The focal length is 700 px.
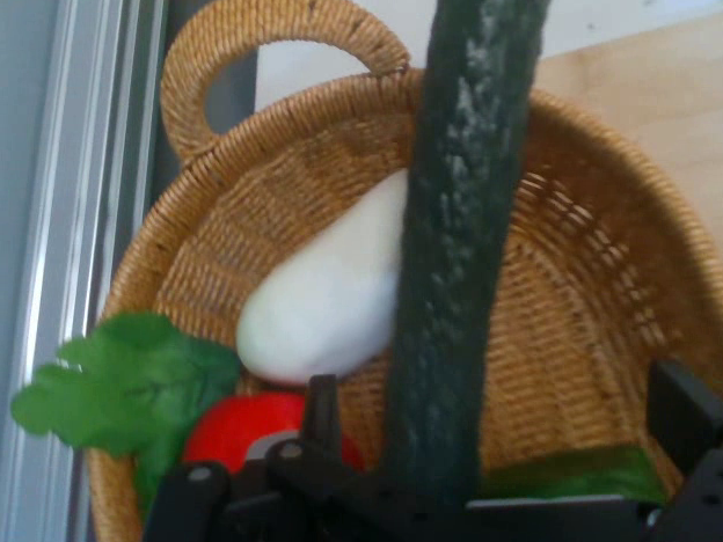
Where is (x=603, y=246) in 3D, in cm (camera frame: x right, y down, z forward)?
(10.0, -1.0, 29.3)

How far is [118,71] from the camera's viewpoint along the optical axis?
50.8 cm

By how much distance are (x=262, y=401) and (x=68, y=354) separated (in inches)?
3.31

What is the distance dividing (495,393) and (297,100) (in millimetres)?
157

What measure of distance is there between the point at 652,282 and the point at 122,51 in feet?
1.34

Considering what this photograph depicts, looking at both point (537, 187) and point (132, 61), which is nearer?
point (537, 187)

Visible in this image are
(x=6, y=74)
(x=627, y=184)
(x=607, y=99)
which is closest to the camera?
(x=627, y=184)

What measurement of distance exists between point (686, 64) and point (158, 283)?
262 mm

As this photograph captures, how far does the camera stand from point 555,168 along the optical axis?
0.29 m

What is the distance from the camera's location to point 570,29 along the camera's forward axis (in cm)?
35.4

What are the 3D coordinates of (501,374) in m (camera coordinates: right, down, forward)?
(0.063, 0.047, 0.317)

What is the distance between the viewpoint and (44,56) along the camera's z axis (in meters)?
0.51

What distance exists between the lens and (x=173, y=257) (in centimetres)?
32.5

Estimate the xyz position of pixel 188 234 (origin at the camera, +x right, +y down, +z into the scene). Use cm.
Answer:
(-8.1, -1.7, 32.6)

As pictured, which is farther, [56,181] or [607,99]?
[56,181]

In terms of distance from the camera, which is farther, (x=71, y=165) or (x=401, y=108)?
(x=71, y=165)

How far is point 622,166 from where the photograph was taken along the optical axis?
0.26 metres

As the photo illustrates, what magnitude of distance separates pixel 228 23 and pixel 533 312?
0.580ft

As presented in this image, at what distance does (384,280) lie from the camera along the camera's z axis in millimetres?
291

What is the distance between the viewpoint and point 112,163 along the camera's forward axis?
49.8cm

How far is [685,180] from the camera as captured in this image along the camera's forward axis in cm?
31.3

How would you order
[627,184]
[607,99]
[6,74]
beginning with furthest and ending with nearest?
[6,74] → [607,99] → [627,184]

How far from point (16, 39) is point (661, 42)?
1.327 feet
